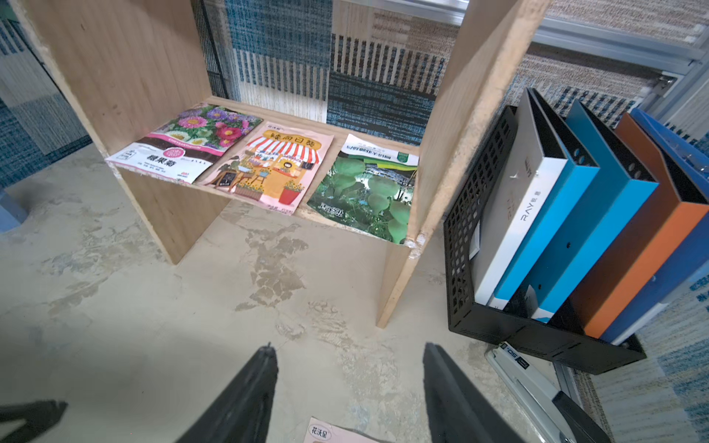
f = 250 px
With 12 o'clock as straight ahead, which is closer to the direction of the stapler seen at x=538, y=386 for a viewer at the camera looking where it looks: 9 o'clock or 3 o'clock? 3 o'clock.
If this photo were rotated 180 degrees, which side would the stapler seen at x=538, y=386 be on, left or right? Left.
